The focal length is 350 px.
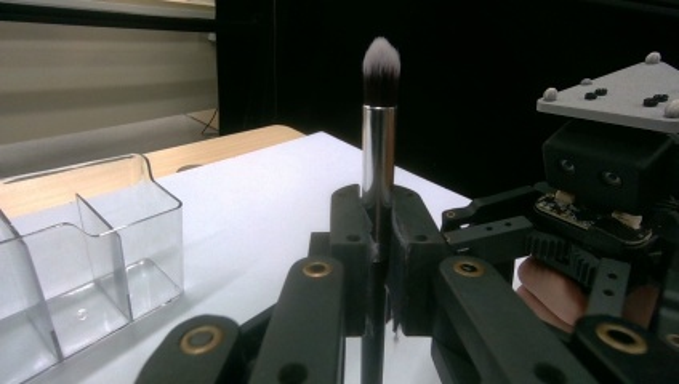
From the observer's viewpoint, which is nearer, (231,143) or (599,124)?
(599,124)

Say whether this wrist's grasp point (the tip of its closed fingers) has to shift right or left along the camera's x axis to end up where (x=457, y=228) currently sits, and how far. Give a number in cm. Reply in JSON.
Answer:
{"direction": "right", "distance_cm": 5.4}

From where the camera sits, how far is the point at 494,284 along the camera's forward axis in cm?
6.6

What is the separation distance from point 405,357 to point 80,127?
1.54m

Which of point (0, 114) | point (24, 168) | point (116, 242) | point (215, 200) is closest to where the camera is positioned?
point (116, 242)

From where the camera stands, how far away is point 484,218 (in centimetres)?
19.3

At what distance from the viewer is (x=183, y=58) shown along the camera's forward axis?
1.56 m

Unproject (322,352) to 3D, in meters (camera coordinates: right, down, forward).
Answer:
(-0.003, 0.023, 0.050)

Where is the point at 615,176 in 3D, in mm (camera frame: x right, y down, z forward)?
(117, -7, 146)

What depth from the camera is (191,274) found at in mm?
296

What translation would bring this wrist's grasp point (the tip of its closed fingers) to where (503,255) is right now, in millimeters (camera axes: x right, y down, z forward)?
(73, 24, 61)

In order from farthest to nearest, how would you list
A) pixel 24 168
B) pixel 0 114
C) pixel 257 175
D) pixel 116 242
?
pixel 24 168 → pixel 0 114 → pixel 257 175 → pixel 116 242

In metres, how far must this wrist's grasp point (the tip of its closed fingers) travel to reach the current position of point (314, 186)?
0.36

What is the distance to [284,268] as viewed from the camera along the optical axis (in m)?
0.33

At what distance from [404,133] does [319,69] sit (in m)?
0.42

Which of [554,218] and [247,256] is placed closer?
[554,218]

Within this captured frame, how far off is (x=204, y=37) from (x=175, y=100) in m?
0.32

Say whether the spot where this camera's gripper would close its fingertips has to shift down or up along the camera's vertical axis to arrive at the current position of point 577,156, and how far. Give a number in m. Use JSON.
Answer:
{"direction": "up", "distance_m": 0.024}

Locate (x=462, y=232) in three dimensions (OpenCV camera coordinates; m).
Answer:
(0.063, 0.021, 0.178)

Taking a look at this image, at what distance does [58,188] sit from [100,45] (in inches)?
53.76

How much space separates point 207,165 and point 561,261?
0.41 meters

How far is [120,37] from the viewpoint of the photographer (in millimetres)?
1308

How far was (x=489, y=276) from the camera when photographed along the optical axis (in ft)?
0.22

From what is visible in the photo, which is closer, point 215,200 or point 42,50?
point 215,200

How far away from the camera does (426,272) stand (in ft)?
0.26

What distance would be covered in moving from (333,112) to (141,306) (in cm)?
112.6

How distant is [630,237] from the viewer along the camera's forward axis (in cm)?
14.7
